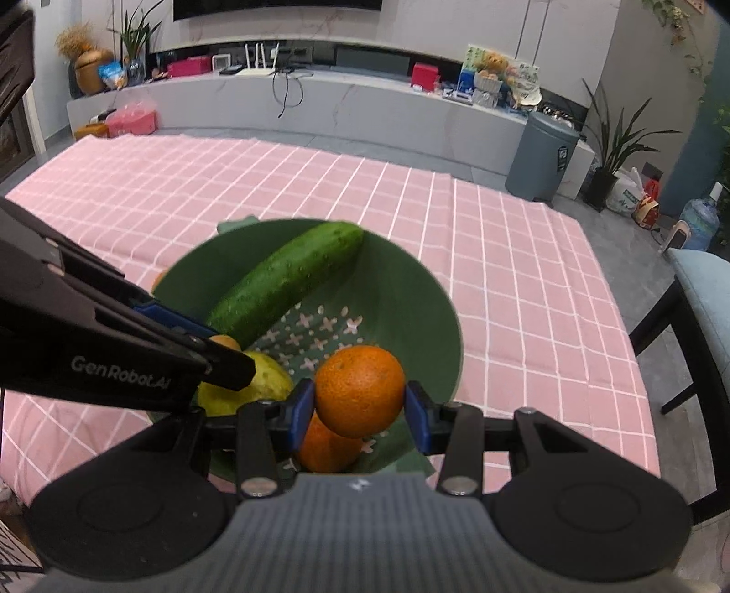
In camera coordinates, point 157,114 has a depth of 154.5 cm.
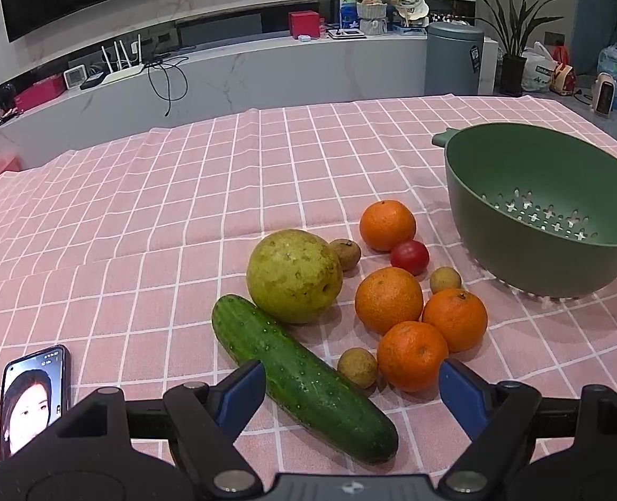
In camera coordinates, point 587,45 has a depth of 183.3 cm.
